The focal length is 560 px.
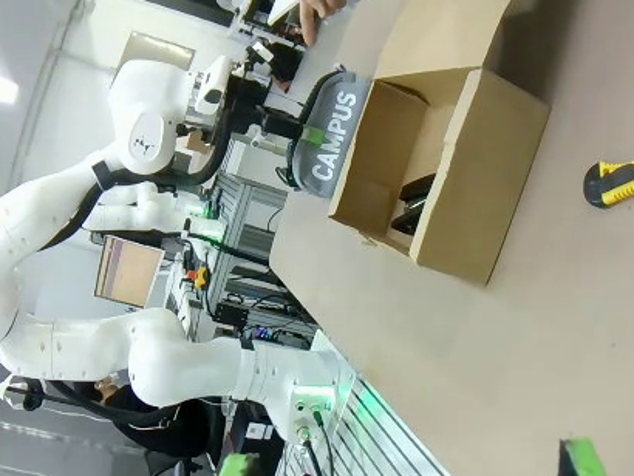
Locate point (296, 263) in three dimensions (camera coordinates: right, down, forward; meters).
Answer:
(-0.039, 0.046, 1.025)

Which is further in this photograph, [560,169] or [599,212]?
[560,169]

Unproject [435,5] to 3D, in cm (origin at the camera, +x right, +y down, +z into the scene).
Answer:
(12.8, -26.9, 59.3)

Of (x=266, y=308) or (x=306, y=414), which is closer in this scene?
(x=306, y=414)

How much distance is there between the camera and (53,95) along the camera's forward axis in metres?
5.58

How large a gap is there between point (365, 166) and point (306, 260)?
321mm

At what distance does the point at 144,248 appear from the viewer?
3.39 meters

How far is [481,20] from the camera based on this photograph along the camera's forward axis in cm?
47.9

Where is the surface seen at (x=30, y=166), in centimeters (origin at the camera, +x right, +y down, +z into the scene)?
(-317.7, -85.0, 562.5)

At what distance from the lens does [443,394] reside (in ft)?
1.71

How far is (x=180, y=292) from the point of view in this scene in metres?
2.77

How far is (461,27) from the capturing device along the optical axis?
51.3cm

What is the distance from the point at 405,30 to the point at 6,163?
17.412 ft

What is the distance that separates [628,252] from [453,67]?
23.9 centimetres

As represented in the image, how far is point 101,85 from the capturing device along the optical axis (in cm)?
572.4

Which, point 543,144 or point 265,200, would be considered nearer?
point 543,144

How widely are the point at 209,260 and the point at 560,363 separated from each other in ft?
7.24

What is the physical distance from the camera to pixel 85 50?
18.451 ft

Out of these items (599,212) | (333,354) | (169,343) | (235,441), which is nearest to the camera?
(599,212)

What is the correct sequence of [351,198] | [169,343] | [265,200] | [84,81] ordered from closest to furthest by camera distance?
[351,198]
[169,343]
[265,200]
[84,81]

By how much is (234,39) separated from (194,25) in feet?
1.60

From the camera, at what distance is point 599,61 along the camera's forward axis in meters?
0.43

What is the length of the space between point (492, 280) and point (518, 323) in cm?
6.1
